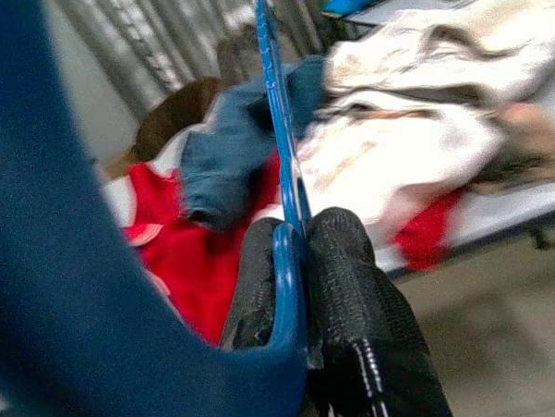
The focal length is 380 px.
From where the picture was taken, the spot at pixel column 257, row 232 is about 0.086 metres away.
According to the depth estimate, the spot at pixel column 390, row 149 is 0.307 metres from the camera.
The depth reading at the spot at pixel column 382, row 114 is 0.350 metres.
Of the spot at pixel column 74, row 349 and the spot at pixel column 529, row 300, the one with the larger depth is the spot at pixel column 529, row 300.
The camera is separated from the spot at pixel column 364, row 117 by 0.366 metres.
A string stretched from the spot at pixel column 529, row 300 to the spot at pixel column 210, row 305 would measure 0.797 metres.
